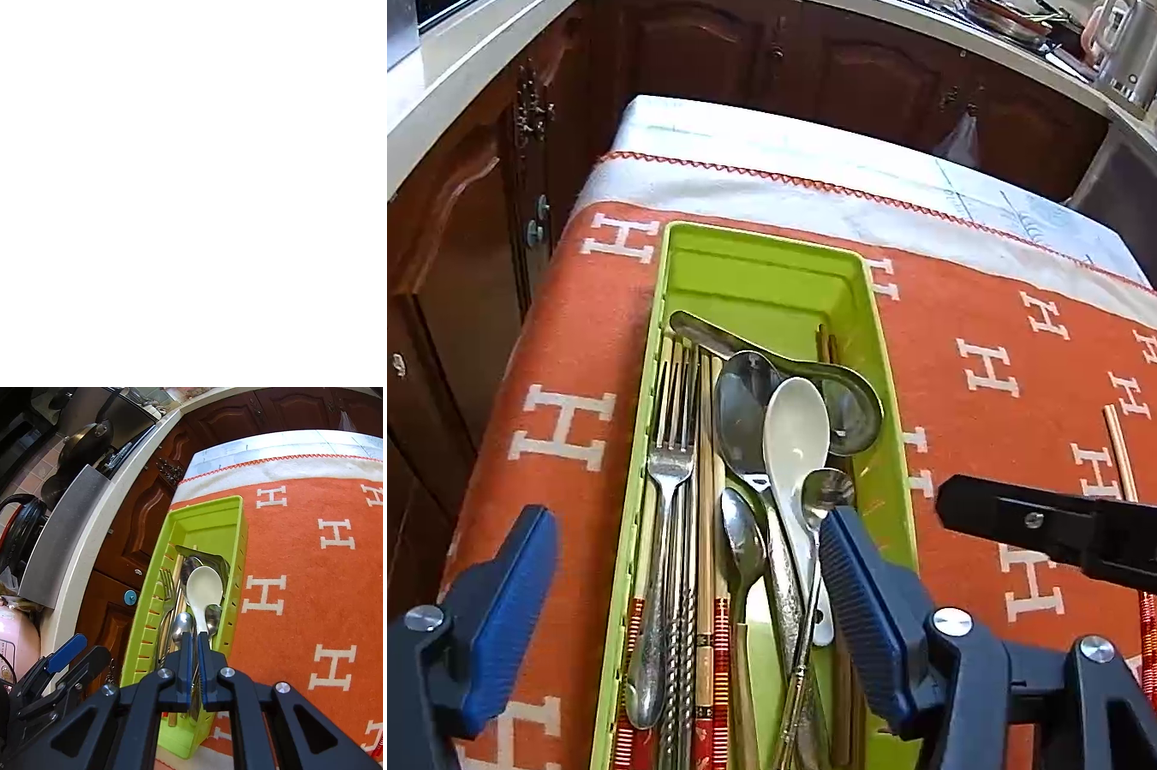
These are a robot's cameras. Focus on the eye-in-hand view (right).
- I want the one farther from the camera, the surface at 878,490 or the utensil tray seen at 753,284.
- the utensil tray seen at 753,284
- I want the one farther from the camera, the blanket seen at 1009,352 or the surface at 456,114.
- the blanket seen at 1009,352
- I want the one farther from the camera, the surface at 903,538 or the ceramic spoon seen at 796,456.
- the ceramic spoon seen at 796,456
- I want the one farther from the camera, the surface at 753,87 or the fork seen at 666,488.
- the surface at 753,87
- I want the one farther from the camera, the surface at 514,509 or the surface at 992,570.
- the surface at 992,570
- Let me know the depth of the surface at 713,486.
- about 0.240 metres
